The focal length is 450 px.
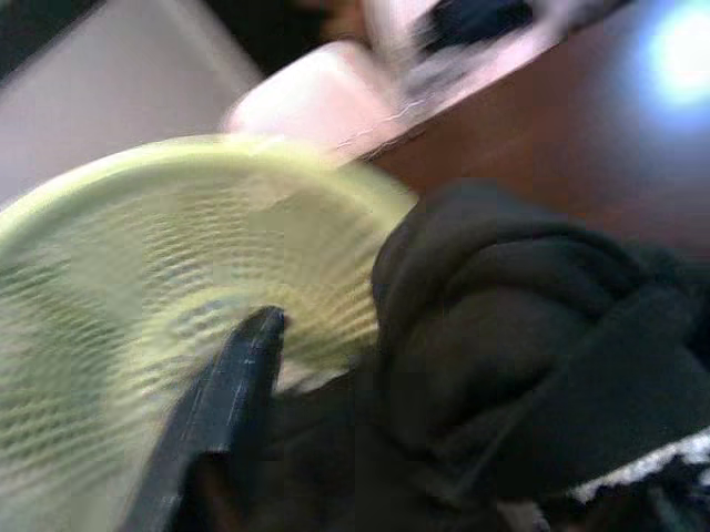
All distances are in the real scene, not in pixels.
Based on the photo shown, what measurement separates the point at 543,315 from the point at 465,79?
929 mm

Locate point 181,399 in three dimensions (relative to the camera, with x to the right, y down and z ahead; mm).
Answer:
(-33, 26, 85)

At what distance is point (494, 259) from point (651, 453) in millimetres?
36

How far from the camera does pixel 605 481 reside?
0.208ft

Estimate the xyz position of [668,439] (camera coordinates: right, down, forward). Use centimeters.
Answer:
(4.3, 2.4, 6.1)

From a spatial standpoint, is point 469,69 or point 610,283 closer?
point 610,283

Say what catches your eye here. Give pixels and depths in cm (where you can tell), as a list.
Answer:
- dark garment (521, 355): 7.0 cm
- pale green mesh basket (121, 289)

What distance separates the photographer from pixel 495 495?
0.07 metres

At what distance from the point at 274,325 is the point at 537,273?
0.05 metres

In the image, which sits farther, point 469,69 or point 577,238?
point 469,69

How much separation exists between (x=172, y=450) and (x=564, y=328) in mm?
65

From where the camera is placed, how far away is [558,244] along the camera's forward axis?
0.247 feet

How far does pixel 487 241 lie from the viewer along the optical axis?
0.270ft

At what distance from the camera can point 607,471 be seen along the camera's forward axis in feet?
0.21

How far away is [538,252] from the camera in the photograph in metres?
0.07

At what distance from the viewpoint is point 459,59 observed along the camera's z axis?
0.92m

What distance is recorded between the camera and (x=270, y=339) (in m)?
0.09
